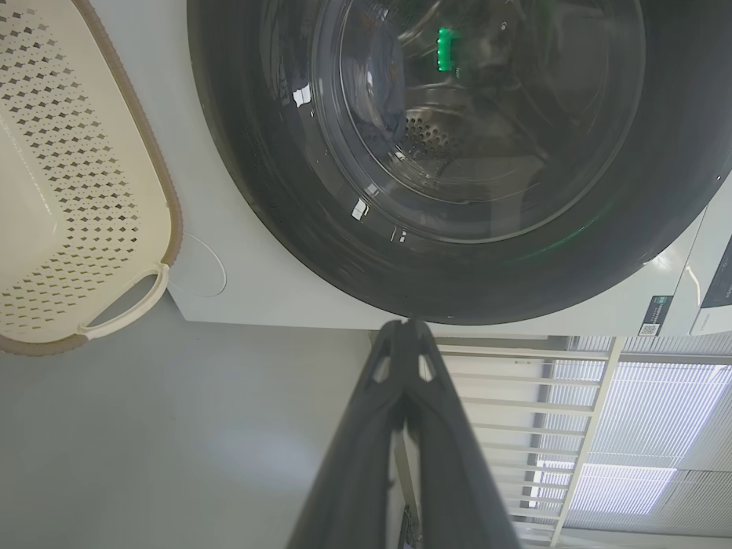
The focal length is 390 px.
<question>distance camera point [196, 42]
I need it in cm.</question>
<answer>32.2 cm</answer>
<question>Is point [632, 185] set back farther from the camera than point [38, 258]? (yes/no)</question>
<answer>No</answer>
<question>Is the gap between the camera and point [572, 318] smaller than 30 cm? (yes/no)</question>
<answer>No</answer>
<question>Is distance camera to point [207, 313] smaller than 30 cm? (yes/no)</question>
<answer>No</answer>
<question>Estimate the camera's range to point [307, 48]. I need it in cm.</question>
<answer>33.3 cm</answer>
